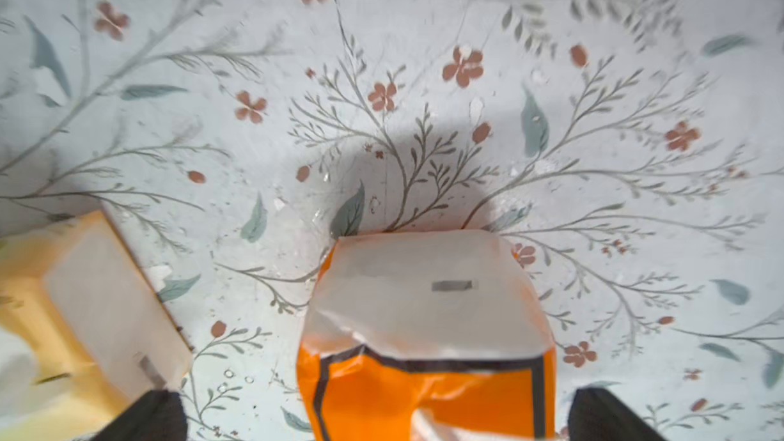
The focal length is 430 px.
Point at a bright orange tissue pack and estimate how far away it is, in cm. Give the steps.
Position in the image: (424, 328)
Endpoints: (303, 399), (554, 387)
Size in the image = sqrt((554 - 303)^2 + (399 - 387)^2) = 251 px
Real size ≈ 8.6 cm
Distance = focal length * real size / size in the image = 430 * 8.6 / 251 = 14.7 cm
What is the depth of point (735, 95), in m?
0.180
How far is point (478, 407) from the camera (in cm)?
14.3
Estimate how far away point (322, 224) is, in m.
0.205
